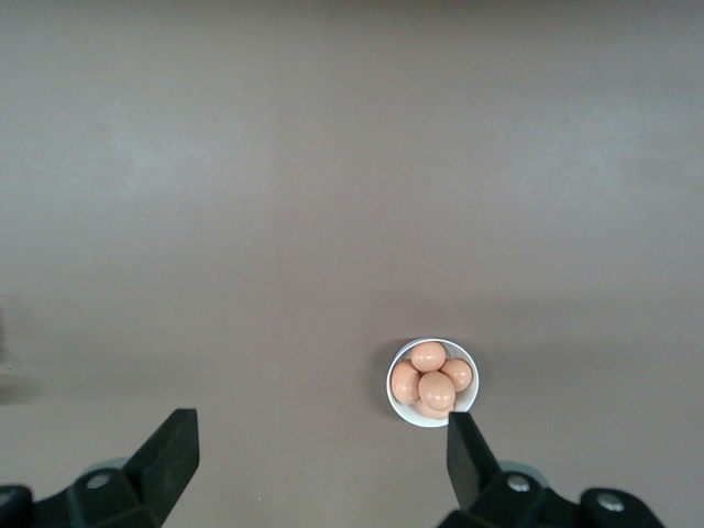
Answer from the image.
Query: lateral offset of the orange-brown egg at pixel [404, 376] from the end effector's fingertips.
Result: Roughly 7.8 centimeters to the right.
Query: How much lateral travel brings the tool tip in line with the white bowl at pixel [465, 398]?
Result: It comes to 15.8 centimeters to the right.
